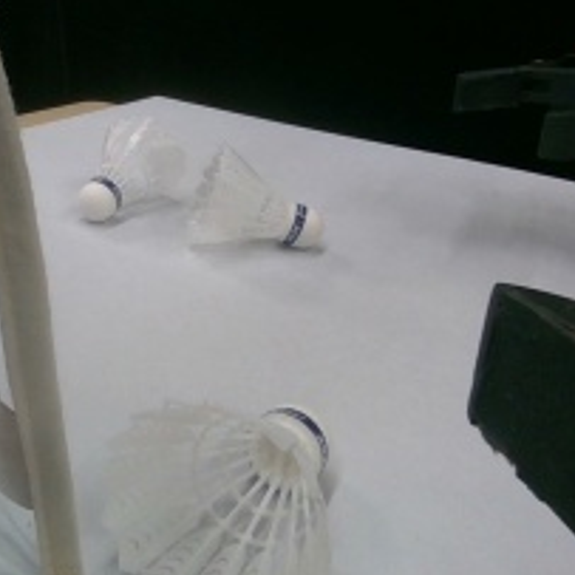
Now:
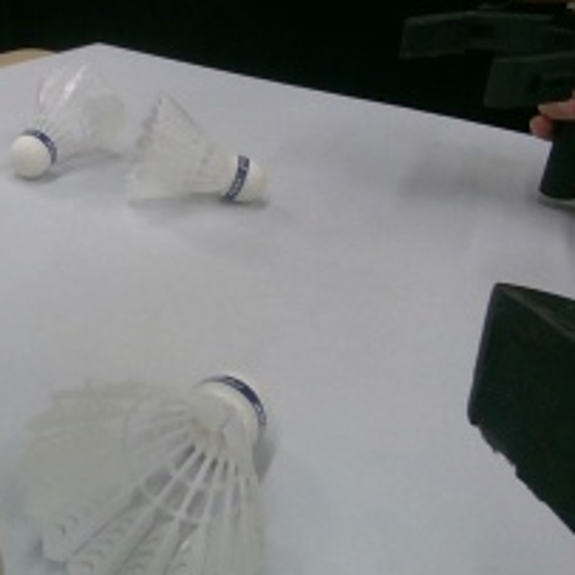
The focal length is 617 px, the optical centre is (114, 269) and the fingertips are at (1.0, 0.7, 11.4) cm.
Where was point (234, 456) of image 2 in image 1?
[298, 484]
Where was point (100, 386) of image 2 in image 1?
[176, 408]
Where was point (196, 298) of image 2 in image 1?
[258, 337]
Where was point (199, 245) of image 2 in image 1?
[259, 288]
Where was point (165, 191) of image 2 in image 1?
[226, 236]
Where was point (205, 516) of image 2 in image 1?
[270, 540]
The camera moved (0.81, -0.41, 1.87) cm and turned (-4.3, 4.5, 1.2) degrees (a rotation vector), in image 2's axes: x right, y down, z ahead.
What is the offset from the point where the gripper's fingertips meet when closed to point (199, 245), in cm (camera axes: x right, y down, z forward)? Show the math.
Match in image 1: (259, 288)
Lens distortion: small
Without the rotation = (259, 288) rotated by (4.3, -4.5, -1.2) degrees = (209, 239)
Disparity in x = 209 - 199 = 10 px
Pixels from centre = 209 - 114 = 95 px
Depth = (focal length · move right - pixels from centre · move ahead) / disparity = (617 · 0.81 - 95 · 1.87) / 10 = (499.77 - 177.65) / 10 = 322.12 / 10 = 32.2 cm
Right of the camera = (x - centre x) · depth / focal length = (199 - 114) · 32.2 / 617 = 4.4 cm
Down from the camera = (y - centre y) · depth / focal length = (245 - 269) · 32.2 / 617 = -1.3 cm
Offset = (right, down, depth) - fingertips = (4.4, -1.3, 32.2) - (1.0, 0.7, 11.4) = (3.4, -2.0, 20.8) cm
Is that point where the fingertips would close? no
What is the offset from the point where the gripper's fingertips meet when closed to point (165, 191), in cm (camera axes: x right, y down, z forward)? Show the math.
Match in image 1: (226, 236)
Lens distortion: small
Without the rotation = (226, 236) rotated by (4.3, -4.5, -1.2) degrees = (176, 188)
Disparity in x = 176 - 165 = 11 px
Pixels from centre = 176 - 114 = 62 px
Depth = (focal length · move right - pixels from centre · move ahead) / disparity = (617 · 0.81 - 62 · 1.87) / 11 = (499.77 - 115.94) / 11 = 383.83 / 11 = 34.9 cm
Right of the camera = (x - centre x) · depth / focal length = (165 - 114) · 34.9 / 617 = 2.9 cm
Down from the camera = (y - centre y) · depth / focal length = (191 - 269) · 34.9 / 617 = -4.4 cm
Offset = (right, down, depth) - fingertips = (2.9, -4.4, 34.9) - (1.0, 0.7, 11.4) = (1.9, -5.1, 23.5) cm
Is that point where the fingertips would close? no
